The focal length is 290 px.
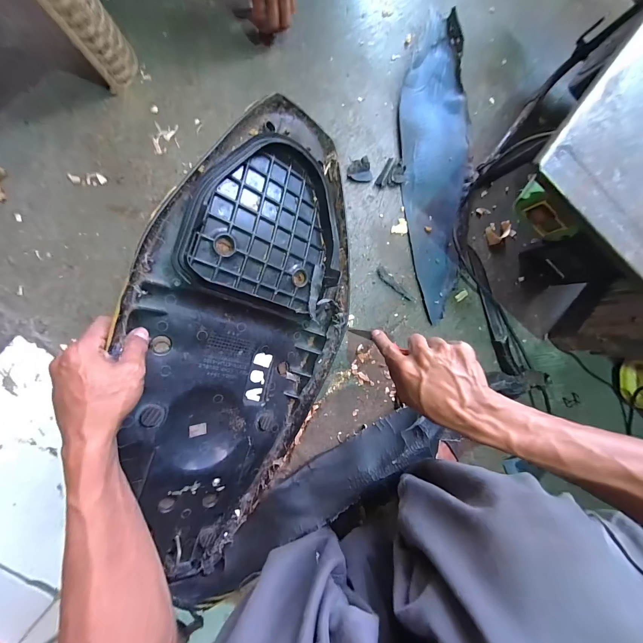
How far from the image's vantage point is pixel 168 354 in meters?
0.371

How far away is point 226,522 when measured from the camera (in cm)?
45.0

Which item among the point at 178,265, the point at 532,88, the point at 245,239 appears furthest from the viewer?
the point at 532,88

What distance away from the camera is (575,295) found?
1.923 feet

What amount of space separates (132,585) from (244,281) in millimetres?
325

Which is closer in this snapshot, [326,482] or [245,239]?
[245,239]

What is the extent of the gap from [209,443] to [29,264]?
387 mm

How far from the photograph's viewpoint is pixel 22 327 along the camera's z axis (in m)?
0.434

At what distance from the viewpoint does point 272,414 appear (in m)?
0.463

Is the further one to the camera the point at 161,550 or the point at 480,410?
the point at 161,550

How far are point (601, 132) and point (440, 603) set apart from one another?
446 millimetres

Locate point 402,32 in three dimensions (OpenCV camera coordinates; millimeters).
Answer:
(142, -503, 506)

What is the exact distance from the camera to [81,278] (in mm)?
454

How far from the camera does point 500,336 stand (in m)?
0.556

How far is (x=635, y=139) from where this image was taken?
30.6 cm

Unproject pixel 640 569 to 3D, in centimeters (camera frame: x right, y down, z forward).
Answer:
(16.9, 13.1, 15.3)

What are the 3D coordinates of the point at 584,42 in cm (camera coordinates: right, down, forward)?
(42.9, -45.6, 47.3)

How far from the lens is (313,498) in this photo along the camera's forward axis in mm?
459

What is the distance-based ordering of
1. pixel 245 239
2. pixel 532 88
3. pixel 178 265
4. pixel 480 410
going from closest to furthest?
pixel 480 410, pixel 178 265, pixel 245 239, pixel 532 88

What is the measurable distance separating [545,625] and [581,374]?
2.084 feet

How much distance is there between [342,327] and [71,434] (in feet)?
1.125

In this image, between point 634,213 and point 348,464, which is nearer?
point 634,213

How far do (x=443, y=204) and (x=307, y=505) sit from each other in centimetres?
55.6
